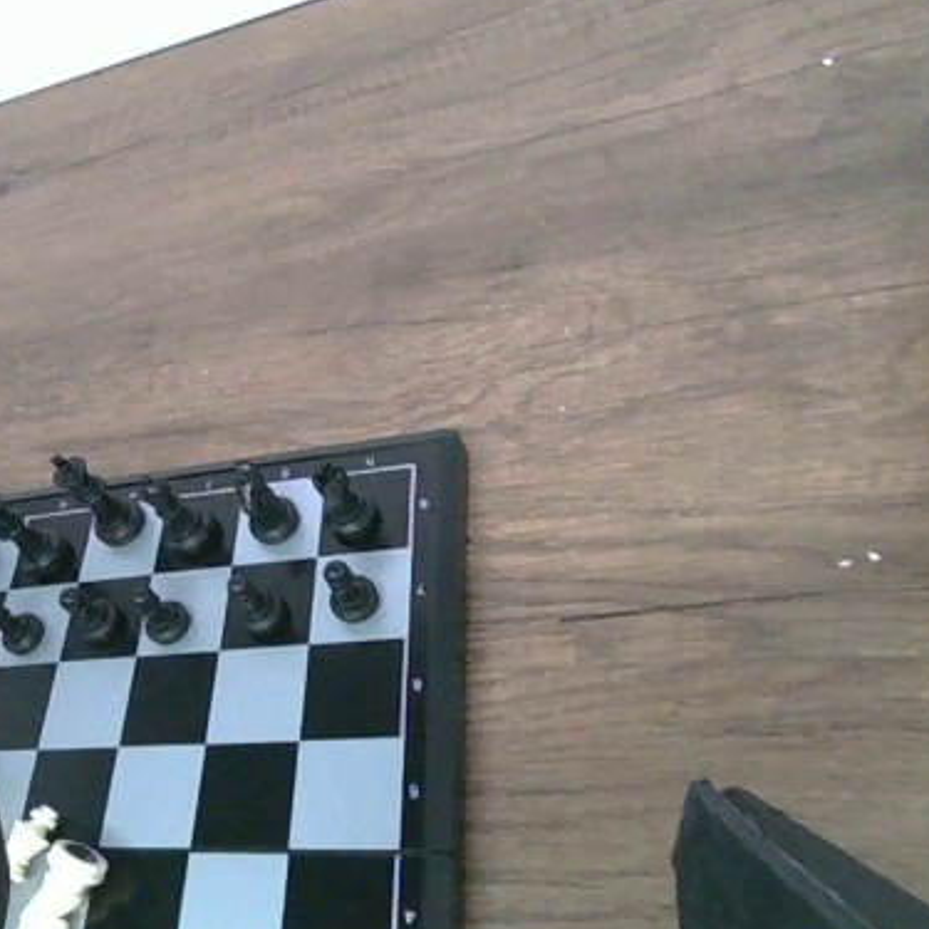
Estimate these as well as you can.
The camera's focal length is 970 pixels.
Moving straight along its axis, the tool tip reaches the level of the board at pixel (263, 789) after 15.3 centimetres.
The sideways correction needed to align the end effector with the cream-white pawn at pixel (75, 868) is 7.5 centimetres to the left.
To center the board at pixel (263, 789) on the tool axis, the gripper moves 2.1 centimetres to the left and 12.8 centimetres down.
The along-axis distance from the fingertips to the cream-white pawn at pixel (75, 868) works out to 13.5 centimetres.
